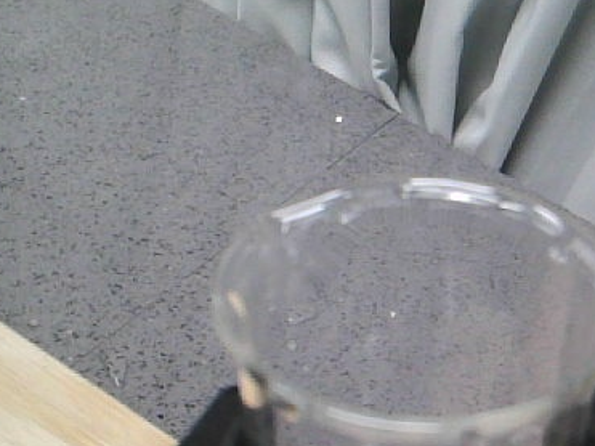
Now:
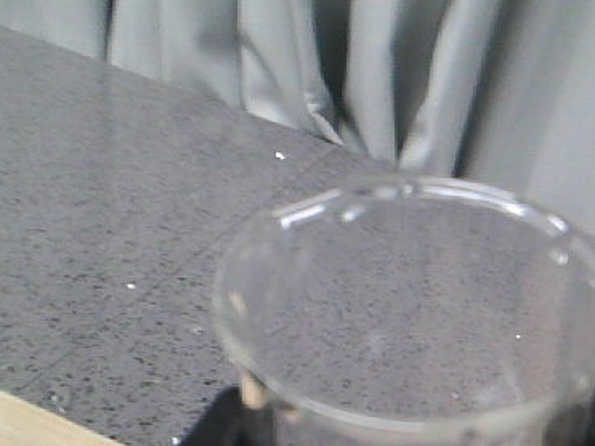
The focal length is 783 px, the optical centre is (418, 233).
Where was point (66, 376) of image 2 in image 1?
[123, 347]
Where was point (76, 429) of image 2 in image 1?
[128, 414]
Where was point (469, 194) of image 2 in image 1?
moved
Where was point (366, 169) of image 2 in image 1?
[421, 143]
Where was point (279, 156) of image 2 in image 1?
[339, 120]
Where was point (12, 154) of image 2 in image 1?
[86, 93]
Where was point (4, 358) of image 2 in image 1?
[69, 322]
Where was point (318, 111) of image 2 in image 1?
[382, 77]
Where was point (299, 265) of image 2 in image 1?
moved
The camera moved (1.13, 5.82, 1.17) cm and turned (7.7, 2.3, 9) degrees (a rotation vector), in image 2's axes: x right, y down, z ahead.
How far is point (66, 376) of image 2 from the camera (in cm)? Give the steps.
Same point in image 1: (123, 347)
Lens distortion: small
With the camera's turn undone = (123, 347) rotated by (-7.7, -2.3, -9) degrees = (107, 510)
Shift in y = 510 - 376 = 134 px
Pixels from centre = 510 - 233 = 277 px
Depth = (focal length * move down - pixels from centre * move ahead) / shift = (783 * 5.82 - 277 * 1.17) / 134 = (4557.06 - 324.09) / 134 = 4232.97 / 134 = 31.6 cm
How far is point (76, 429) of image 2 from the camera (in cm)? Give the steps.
Same point in image 1: (128, 414)
Lens distortion: small
With the camera's turn undone = (128, 414) rotated by (-7.7, -2.3, -9) degrees = (120, 582)
Shift in y = 582 - 429 = 153 px
Pixels from centre = 582 - 233 = 349 px
Depth = (focal length * move down - pixels from centre * move ahead) / shift = (783 * 5.82 - 349 * 1.17) / 153 = (4557.06 - 408.33) / 153 = 4148.73 / 153 = 27.1 cm
